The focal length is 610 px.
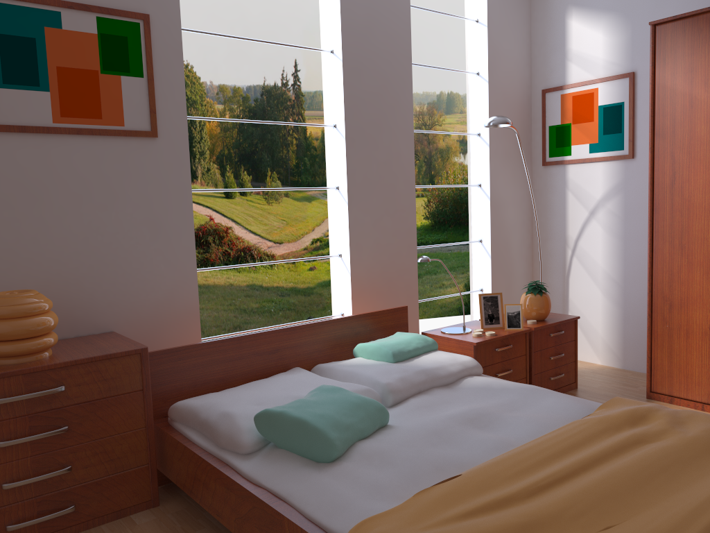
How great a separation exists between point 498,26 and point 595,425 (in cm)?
288

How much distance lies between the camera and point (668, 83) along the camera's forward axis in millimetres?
3128

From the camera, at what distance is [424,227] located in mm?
5970

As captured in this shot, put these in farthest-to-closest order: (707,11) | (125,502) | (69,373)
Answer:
(707,11) → (125,502) → (69,373)

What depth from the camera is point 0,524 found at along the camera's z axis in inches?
79.7

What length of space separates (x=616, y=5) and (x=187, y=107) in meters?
3.18

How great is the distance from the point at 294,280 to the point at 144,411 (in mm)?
3253

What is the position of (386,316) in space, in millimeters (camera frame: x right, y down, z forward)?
(166, 264, 3233)

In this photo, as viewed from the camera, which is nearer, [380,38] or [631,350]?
[380,38]

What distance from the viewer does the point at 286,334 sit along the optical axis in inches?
112

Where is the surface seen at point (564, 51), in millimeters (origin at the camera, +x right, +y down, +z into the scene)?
(1387, -1419, 4065)

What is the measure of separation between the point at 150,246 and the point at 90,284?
29cm

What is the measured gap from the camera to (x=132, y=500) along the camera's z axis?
7.52 feet

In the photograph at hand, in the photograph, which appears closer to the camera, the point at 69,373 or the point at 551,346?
the point at 69,373

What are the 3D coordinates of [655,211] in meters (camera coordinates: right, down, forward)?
(1.58, -0.29, 3.24)

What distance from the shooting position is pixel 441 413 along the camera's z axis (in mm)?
2370

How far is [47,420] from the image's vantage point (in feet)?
6.87

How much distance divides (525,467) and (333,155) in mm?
2114

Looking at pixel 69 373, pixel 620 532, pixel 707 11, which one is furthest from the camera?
pixel 707 11

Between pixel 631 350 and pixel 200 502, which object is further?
pixel 631 350

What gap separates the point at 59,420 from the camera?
212 cm

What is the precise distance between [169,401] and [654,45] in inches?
115

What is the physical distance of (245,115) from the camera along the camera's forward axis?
5193 millimetres
